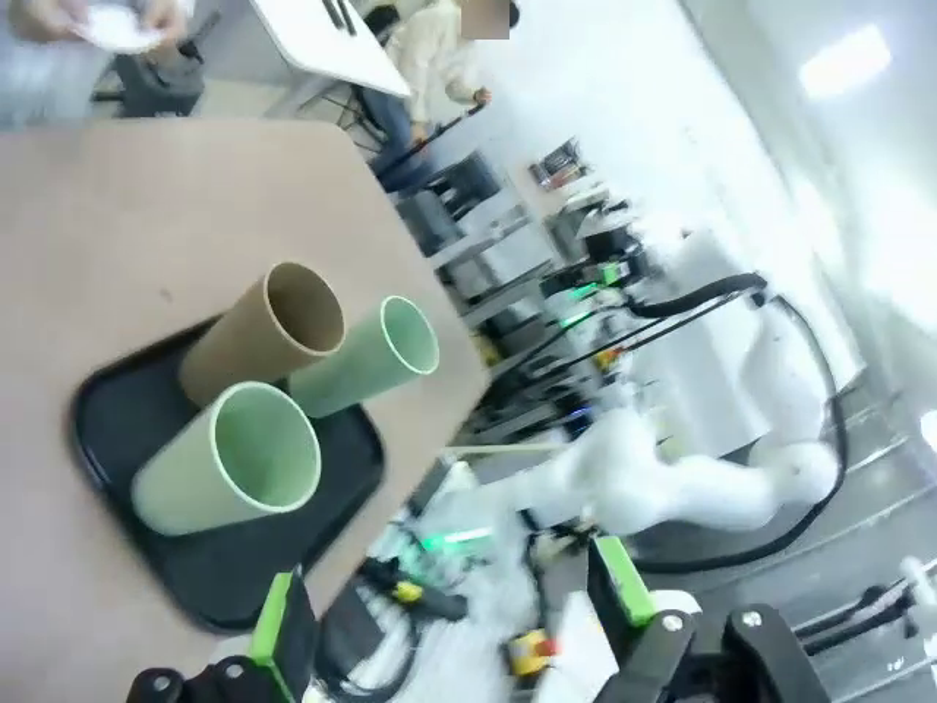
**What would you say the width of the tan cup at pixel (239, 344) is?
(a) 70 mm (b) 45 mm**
a

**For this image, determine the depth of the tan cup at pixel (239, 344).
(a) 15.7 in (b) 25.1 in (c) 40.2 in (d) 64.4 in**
a

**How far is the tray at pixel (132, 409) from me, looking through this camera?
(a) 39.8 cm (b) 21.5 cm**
a

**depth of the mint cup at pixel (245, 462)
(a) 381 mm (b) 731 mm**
a

